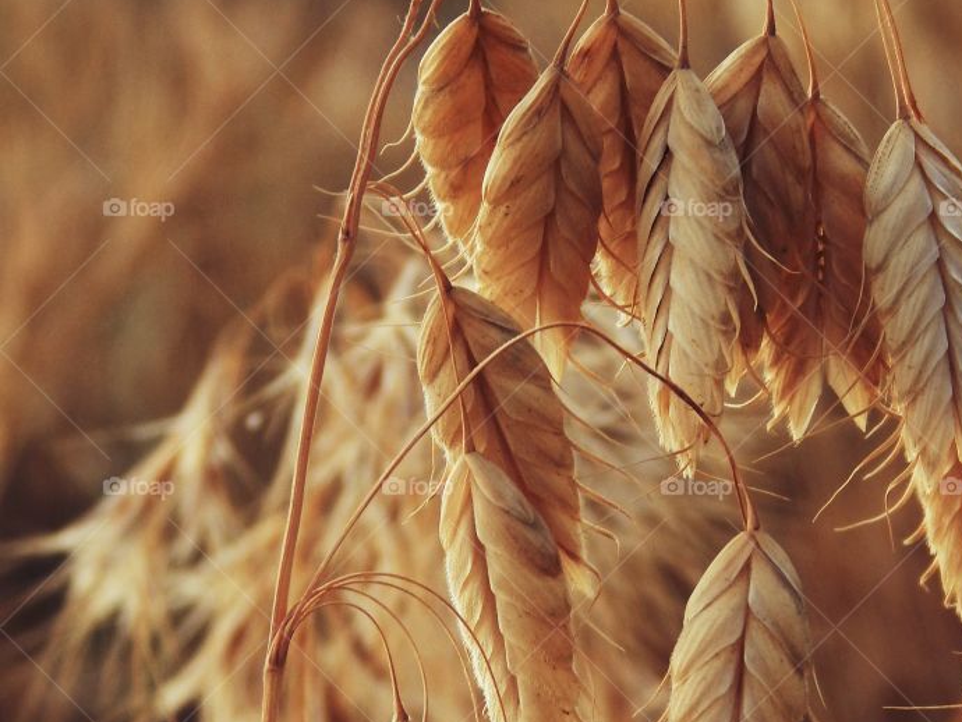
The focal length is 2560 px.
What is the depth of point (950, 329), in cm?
13.8
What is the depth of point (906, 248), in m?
0.14
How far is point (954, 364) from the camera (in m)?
0.14
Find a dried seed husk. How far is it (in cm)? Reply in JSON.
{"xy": [688, 258], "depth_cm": 13.6}
